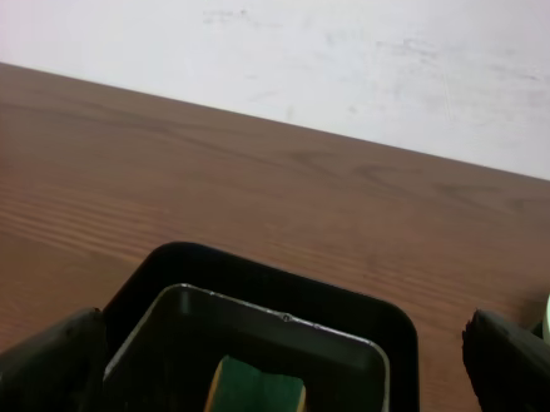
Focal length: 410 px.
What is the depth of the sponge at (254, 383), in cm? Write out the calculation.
Real span ≈ 5.1 cm
Edge pixels: (212, 383), (302, 383)
Apparent span = 302 − 212 = 90 px
Depth = focal length × real span ÷ apparent span = 410 × 5.1 ÷ 90 = 23.2 cm
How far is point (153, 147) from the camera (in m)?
0.49
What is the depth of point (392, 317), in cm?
27.7
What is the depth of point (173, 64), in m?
0.60
